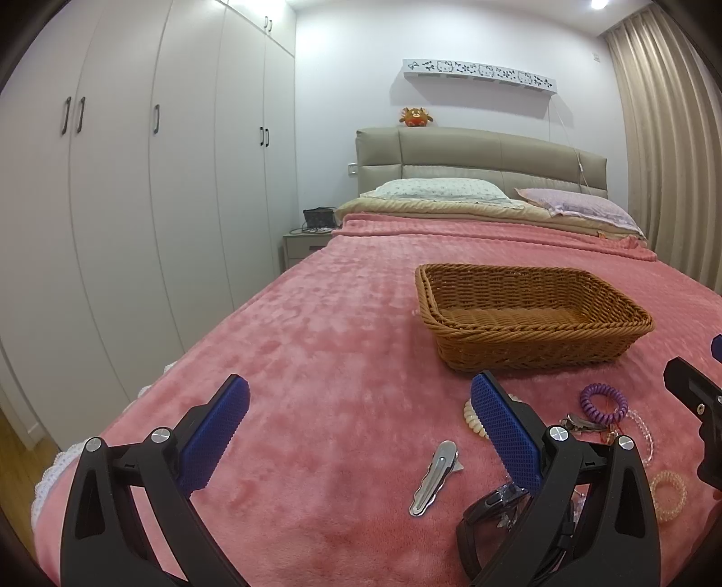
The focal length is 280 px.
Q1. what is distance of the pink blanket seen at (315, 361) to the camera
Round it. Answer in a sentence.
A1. The camera is separated from the pink blanket seen at (315, 361) by 28 centimeters.

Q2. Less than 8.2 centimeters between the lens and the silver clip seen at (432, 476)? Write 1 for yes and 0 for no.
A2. 0

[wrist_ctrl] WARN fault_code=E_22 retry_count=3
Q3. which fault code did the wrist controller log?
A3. The wrist controller logged fault code E_22.

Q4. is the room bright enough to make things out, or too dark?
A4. Bright enough, evenly lit

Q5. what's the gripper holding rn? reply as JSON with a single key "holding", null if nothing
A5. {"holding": null}

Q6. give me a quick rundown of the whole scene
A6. It's a bedroom with a big bed covered in a pink blanket, pillows at the headboard, white wardrobes on the left and a beige curtain on the right. A brown wicker basket sits on the bed, with hair ties and a few small accessories in front of it. Black gripper fingers with blue pads are in the foreground.

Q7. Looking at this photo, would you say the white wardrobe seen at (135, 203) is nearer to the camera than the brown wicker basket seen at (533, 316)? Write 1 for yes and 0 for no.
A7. 0

